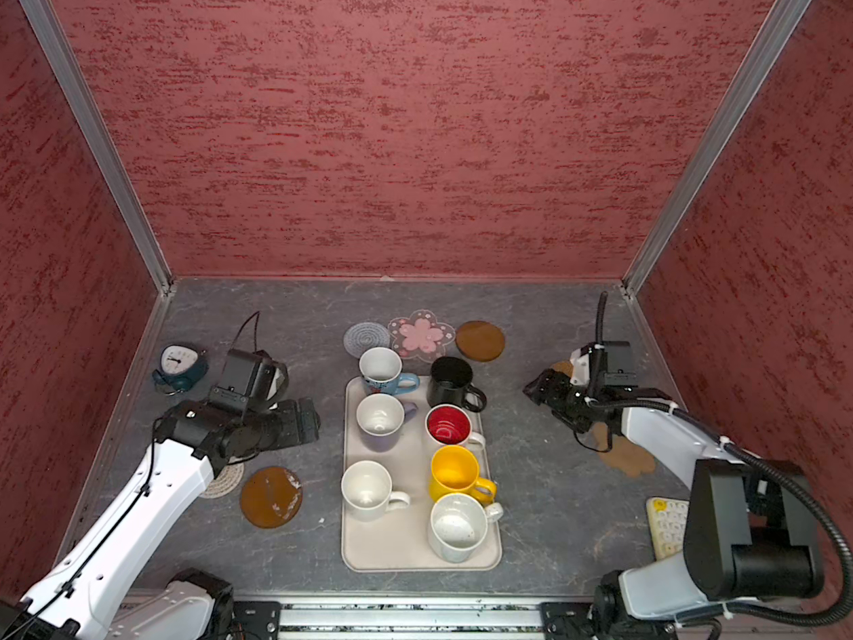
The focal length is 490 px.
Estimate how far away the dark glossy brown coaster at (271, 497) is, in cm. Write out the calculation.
Opposite edges: (271, 466), (271, 528)
True size ≈ 10.9 cm
Apparent size = 528 - 466 = 62 px
Depth = focal length * true size / apparent size = 490 * 10.9 / 62 = 86.1 cm
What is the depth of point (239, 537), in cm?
85.3
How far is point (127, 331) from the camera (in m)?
1.120
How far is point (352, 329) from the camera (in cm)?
113.8
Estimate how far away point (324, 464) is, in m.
0.934
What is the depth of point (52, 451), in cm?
85.9
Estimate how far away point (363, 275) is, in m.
1.264
